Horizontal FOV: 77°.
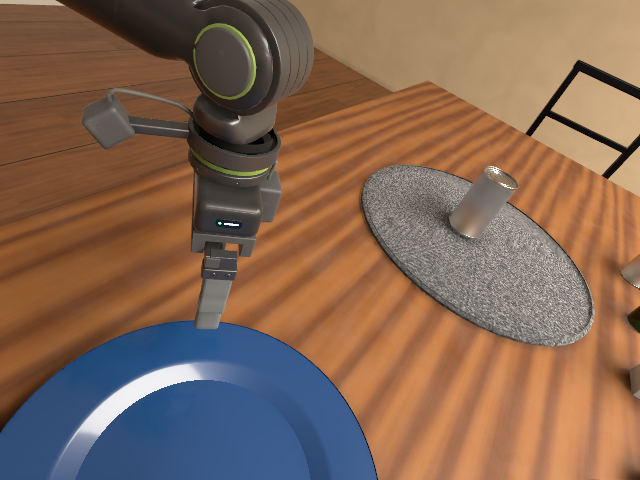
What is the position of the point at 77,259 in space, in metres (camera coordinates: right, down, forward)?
(-0.270, 0.022, 0.445)

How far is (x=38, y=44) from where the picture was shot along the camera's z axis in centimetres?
227.6

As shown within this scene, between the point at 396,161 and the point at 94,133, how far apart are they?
740mm

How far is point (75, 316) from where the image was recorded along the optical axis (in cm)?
39.7

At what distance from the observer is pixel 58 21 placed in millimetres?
2575

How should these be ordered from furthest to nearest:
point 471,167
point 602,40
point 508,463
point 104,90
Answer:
point 602,40, point 104,90, point 471,167, point 508,463

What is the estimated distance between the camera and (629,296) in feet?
2.674

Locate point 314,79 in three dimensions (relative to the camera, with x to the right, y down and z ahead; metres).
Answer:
(-0.047, -1.363, 3.393)

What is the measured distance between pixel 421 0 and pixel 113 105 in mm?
3862

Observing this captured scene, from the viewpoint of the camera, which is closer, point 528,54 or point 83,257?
point 83,257

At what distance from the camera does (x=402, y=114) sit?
3.838 feet

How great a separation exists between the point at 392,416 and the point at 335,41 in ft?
13.597

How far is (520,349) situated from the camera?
0.583 meters

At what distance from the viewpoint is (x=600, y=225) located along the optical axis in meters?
1.050

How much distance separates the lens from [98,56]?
2.410 m

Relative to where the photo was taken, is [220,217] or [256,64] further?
[220,217]

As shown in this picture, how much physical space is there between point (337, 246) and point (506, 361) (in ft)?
0.944

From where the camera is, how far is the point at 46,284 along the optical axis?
41.1cm

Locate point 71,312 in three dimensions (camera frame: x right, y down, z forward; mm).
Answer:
(-248, 72, 398)

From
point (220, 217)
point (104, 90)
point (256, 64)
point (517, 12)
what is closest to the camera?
point (256, 64)

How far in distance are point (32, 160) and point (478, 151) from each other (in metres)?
1.663

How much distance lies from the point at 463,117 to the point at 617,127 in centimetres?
253.8
